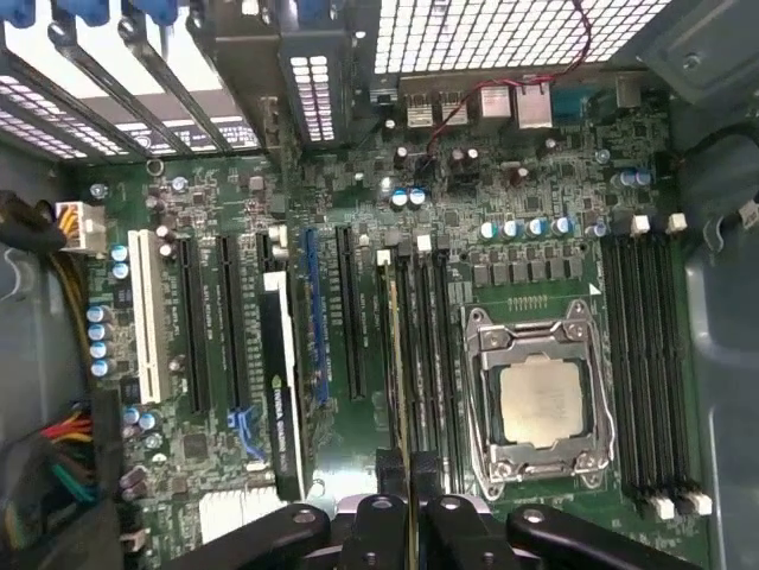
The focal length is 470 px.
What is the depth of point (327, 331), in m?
0.248
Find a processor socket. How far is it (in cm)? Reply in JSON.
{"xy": [541, 398], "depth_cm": 24.6}
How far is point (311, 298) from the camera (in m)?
0.224
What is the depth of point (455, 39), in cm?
18.9
